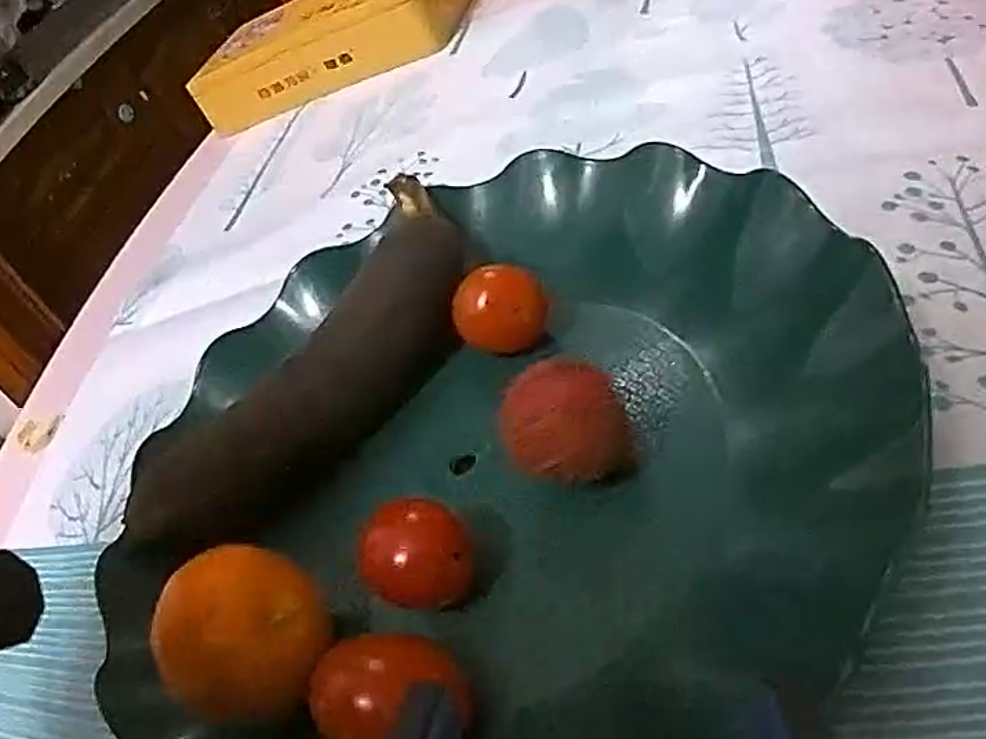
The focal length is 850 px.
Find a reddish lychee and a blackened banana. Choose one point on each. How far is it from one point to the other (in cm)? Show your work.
Reddish lychee: pixel (563, 421), depth ≈ 19.2 cm
Blackened banana: pixel (301, 390), depth ≈ 23.7 cm
Gap in the image plane ≈ 8.1 cm
Depth gap = 23.7 - 19.2 = 4.5 cm
Total distance = sqrt(gap in the image plane^2 + depth gap^2) = sqrt(8.1^2 + 4.5^2) = 9.3 cm
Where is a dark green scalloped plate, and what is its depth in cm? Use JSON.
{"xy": [742, 390], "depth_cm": 21.6}
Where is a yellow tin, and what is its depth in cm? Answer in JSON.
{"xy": [328, 39], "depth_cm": 44.4}
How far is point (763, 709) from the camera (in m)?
0.11
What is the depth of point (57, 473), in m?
0.33
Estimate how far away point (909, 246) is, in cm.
23.7
